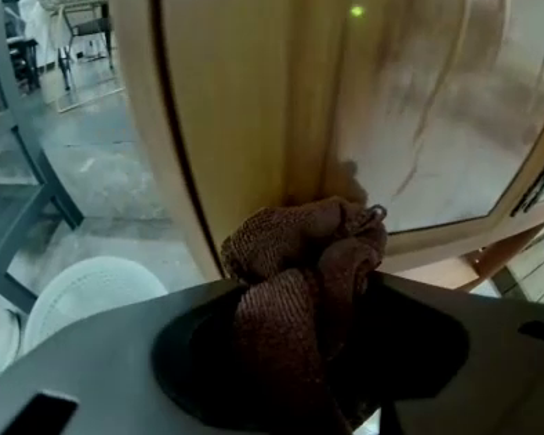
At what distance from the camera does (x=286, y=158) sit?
9.3 centimetres

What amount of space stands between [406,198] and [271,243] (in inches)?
3.26

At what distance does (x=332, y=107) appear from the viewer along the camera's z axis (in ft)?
0.255

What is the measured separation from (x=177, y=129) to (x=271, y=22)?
0.058 m

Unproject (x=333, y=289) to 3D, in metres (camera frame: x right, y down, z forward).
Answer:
(0.021, 0.026, 0.073)

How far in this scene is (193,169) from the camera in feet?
0.320

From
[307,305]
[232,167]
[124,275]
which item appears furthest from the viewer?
[124,275]

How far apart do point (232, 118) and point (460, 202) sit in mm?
151

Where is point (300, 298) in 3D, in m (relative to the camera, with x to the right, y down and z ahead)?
(0.009, 0.027, 0.069)

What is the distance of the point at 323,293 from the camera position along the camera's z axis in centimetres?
7.4

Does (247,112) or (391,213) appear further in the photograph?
(391,213)

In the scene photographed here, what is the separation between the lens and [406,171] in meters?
0.096

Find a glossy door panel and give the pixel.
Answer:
(454, 69)

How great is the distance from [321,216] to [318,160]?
0.027 meters

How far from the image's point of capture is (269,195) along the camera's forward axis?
0.343 ft

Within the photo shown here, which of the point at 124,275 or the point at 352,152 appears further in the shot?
the point at 124,275

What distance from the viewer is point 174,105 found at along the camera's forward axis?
0.076 m

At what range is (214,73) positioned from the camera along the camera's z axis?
2.66 inches

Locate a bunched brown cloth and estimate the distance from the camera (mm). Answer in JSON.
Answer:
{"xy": [303, 275], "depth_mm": 74}
